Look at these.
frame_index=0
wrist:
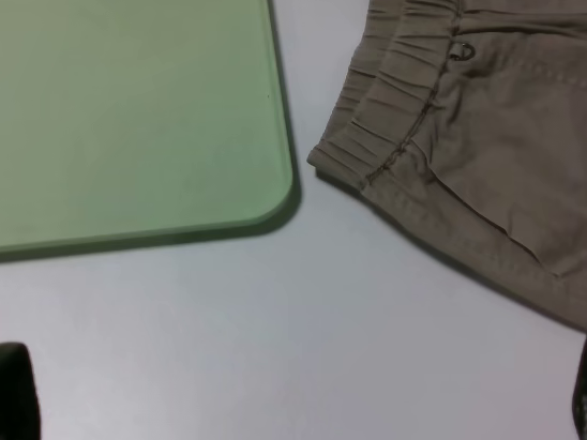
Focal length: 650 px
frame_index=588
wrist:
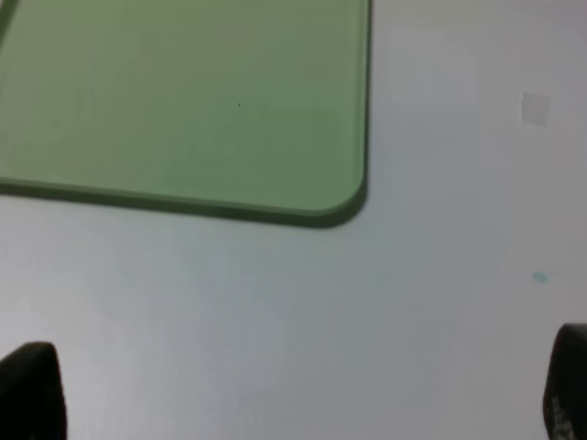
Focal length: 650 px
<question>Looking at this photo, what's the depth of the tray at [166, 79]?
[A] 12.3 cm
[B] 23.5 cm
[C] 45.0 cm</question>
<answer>C</answer>
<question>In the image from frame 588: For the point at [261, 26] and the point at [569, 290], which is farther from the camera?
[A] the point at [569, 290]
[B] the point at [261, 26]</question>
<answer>B</answer>
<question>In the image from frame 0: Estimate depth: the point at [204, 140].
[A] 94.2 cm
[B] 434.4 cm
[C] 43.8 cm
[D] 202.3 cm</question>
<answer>C</answer>
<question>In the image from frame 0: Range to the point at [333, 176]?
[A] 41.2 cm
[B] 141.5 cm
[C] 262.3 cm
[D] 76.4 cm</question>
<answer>A</answer>
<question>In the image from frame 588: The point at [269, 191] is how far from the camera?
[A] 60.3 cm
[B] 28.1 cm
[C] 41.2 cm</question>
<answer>C</answer>
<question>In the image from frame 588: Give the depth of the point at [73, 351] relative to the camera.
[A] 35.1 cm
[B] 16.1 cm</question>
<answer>A</answer>
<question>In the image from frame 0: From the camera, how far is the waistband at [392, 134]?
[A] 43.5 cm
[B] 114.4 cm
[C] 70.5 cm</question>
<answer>A</answer>
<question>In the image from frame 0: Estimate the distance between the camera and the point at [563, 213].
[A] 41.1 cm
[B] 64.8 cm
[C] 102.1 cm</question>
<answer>A</answer>
